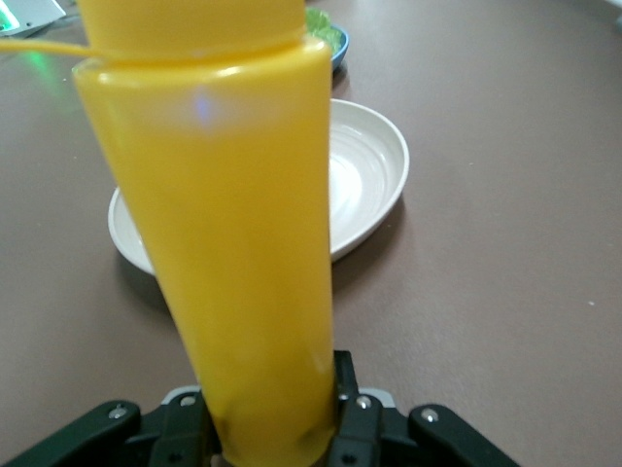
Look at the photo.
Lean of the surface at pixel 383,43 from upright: 90 deg
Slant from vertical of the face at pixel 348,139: 72 deg
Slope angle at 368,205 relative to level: 23 deg
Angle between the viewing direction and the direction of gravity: 47 deg
